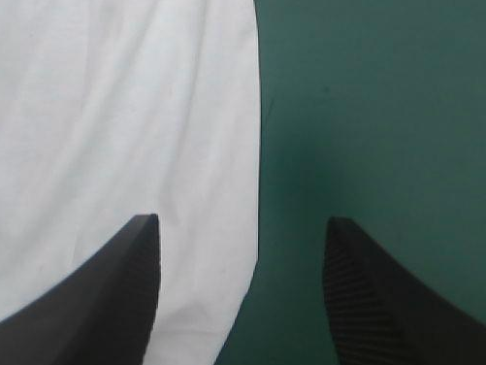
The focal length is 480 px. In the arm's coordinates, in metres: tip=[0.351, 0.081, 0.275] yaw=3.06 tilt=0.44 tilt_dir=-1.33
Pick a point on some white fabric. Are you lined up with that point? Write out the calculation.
White fabric: at (94, 79)
Where the gripper would land: (280, 191)
Gap right in the image ~ -0.125 m
Gap up in the image ~ 0.072 m
Image right, in the arm's axes = (cos(yaw), sin(yaw)) = (cos(3.06), sin(3.06)) = (-0.997, 0.082)
Image up, in the arm's axes = (-sin(yaw), cos(yaw)) = (-0.082, -0.997)
Move = gap right * image right + gap up * image up = -0.125 * (-0.997, 0.082) + 0.072 * (-0.082, -0.997) = (0.119, -0.082) m
New position = tip + move = (0.351, 0.081) + (0.119, -0.082) = (0.470, -0.001) m
Length of the move = sqrt(0.119**2 + (-0.082)**2) = 0.145 m
Lined up (within 0.02 m)? 0.145 >= 0.02, so no
